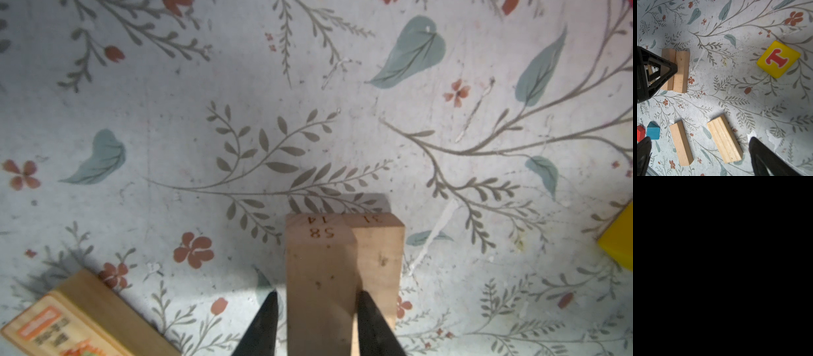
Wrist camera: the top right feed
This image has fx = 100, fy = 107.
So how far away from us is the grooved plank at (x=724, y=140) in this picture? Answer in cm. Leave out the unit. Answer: 15.3
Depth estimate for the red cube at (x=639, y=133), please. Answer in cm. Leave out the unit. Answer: 22.0
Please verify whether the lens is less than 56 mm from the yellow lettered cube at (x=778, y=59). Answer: No
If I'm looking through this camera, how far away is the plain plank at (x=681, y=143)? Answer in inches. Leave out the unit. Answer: 7.0
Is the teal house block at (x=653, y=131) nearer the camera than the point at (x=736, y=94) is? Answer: No
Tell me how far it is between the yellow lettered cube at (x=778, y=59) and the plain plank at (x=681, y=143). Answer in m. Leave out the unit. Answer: 0.198
